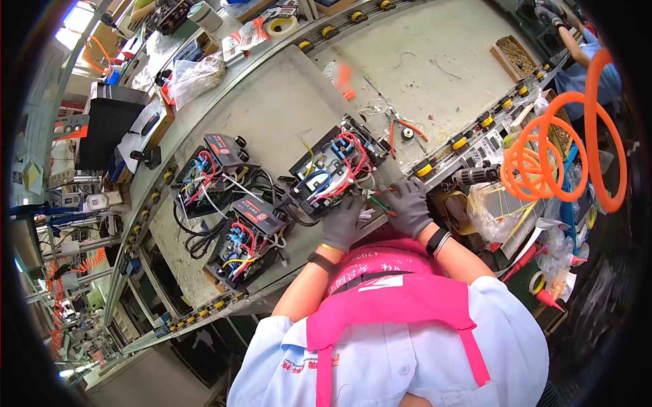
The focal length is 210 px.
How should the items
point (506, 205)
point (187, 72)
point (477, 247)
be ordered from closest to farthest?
point (506, 205)
point (187, 72)
point (477, 247)

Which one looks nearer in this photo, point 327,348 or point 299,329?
point 327,348

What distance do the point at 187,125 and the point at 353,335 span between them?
2.668ft

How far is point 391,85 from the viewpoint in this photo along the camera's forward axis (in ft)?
1.854

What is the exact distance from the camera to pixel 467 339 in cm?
15.7

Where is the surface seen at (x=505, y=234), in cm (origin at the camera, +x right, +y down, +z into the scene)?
(47.8, 9.4, 40.5)

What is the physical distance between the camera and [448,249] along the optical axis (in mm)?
366

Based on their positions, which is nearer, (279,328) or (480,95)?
(279,328)

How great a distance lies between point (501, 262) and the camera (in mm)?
469

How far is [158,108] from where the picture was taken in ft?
1.968

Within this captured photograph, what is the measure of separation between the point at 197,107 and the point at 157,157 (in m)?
0.260

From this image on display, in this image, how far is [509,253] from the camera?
0.454 meters

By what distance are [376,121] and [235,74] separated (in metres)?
0.501

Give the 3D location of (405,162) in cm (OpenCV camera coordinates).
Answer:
(22.8, -10.8, 57.7)

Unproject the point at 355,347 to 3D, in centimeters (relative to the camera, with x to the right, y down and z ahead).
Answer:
(3.1, 16.9, 19.3)

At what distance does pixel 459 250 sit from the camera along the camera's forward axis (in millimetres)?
353

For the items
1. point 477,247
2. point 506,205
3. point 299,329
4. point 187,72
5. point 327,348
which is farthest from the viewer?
point 477,247

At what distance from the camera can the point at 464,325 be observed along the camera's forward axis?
0.175 metres

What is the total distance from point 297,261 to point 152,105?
88.5 centimetres

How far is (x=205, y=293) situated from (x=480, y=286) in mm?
957

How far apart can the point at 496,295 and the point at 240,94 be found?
2.709 ft

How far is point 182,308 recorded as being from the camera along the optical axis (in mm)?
833

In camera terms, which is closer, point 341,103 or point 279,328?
point 279,328
